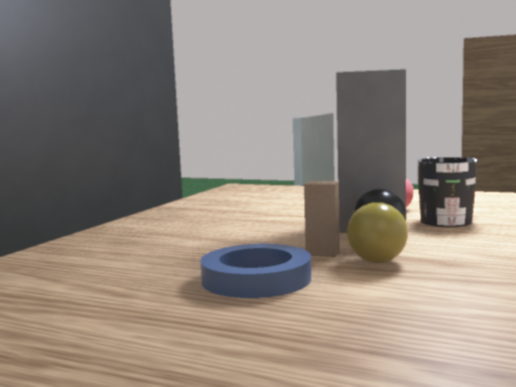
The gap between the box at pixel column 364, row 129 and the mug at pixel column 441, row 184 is 0.9 in.
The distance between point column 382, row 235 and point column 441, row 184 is 8.7 in.
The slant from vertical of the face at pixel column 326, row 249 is 0 degrees.
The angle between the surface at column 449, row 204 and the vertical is 4 degrees.
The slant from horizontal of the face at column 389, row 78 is 90 degrees.
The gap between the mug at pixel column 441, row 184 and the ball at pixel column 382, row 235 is 6.3 in.
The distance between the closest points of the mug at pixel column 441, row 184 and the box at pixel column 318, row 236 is 7.1 in.
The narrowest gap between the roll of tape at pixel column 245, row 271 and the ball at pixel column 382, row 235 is 2.1 in.
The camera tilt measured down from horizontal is 10 degrees.
